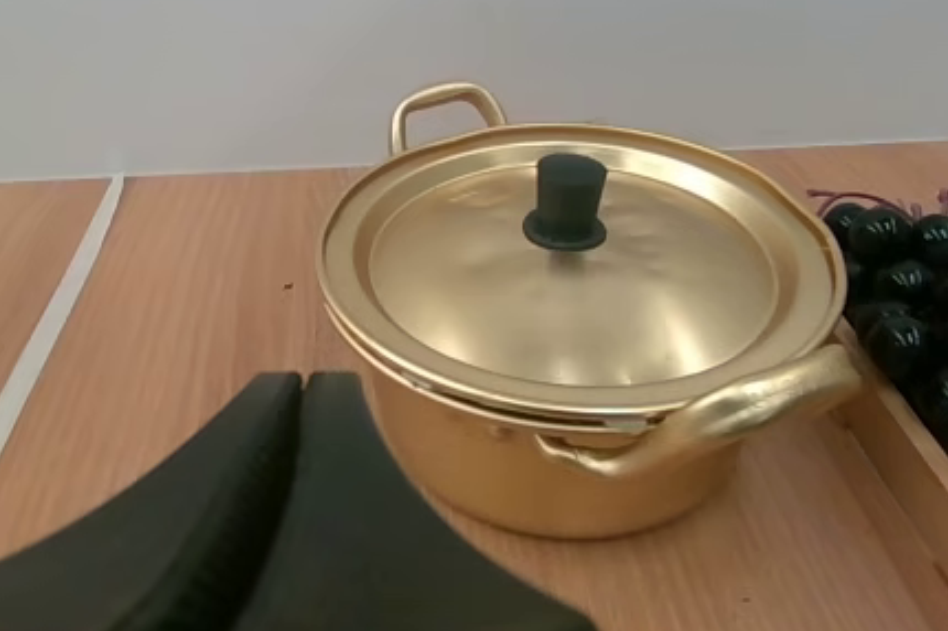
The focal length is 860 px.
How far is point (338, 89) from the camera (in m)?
0.475
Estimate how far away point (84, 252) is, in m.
0.429
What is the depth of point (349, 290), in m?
0.272
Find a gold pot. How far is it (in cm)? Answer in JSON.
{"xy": [561, 477], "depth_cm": 24.4}
